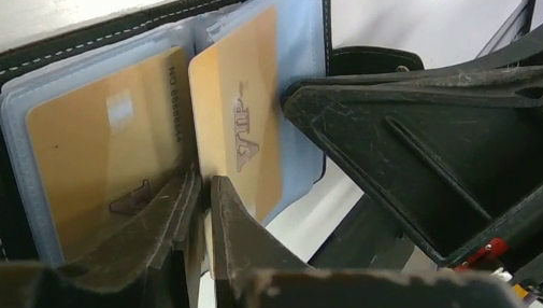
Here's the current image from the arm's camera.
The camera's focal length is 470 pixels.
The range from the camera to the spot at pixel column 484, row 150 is 16.9 centimeters.
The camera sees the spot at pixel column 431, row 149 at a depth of 17.1 centimeters.
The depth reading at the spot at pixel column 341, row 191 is 27.9 centimeters.
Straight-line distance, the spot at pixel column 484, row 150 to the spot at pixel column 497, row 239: 3.3 centimeters.
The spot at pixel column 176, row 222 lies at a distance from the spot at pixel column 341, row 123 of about 8.9 centimeters.
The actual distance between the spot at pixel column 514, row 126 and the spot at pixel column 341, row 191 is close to 12.4 centimeters.
